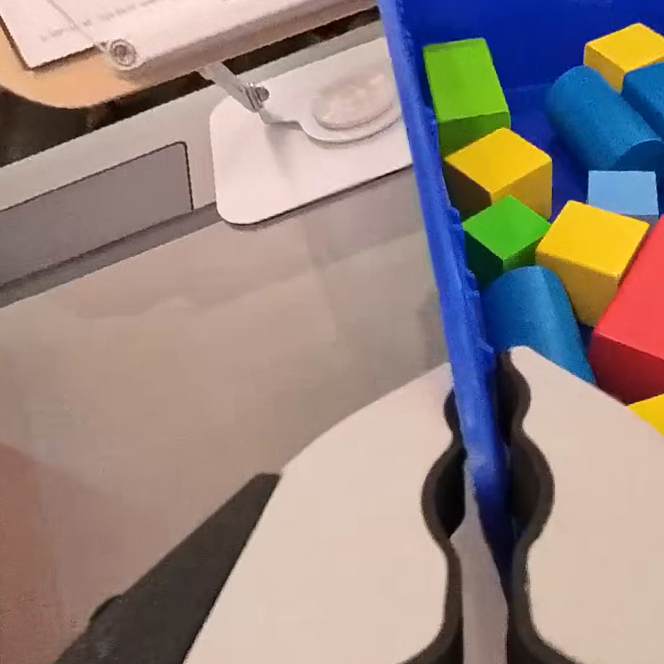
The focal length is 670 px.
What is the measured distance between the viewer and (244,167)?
0.528 m

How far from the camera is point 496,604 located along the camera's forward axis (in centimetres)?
26.1

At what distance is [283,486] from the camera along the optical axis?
3.72 inches

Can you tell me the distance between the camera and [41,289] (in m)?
0.529

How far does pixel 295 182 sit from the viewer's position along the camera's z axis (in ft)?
1.626
